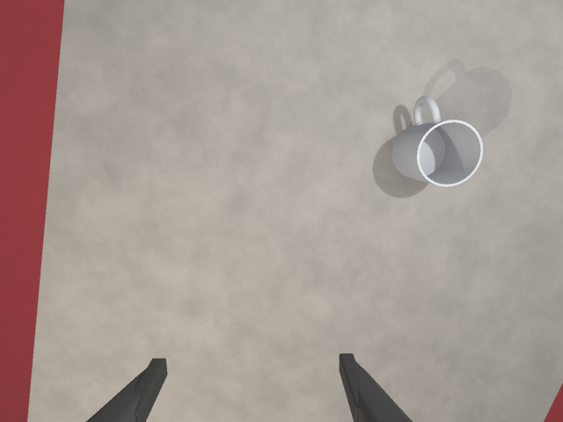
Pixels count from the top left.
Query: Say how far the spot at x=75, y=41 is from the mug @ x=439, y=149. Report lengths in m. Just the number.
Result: 0.562
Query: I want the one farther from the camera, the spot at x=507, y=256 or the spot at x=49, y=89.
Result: spot at x=49, y=89
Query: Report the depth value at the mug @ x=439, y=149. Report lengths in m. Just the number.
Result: 0.491
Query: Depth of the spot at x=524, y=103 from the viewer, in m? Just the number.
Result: 0.481
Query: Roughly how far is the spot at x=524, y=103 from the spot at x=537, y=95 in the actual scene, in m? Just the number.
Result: 0.021
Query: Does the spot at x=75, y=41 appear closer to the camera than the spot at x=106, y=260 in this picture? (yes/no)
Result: yes
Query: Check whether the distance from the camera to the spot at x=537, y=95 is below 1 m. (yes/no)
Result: yes
